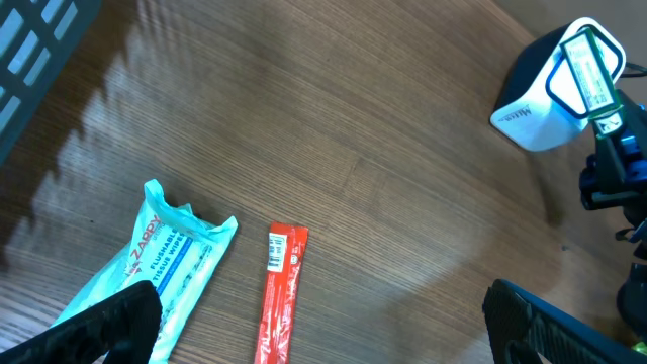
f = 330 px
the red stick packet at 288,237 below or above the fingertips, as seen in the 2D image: above
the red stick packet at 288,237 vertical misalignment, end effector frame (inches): down: 4
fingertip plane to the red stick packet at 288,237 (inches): 7
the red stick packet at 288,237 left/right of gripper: left
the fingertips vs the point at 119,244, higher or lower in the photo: lower
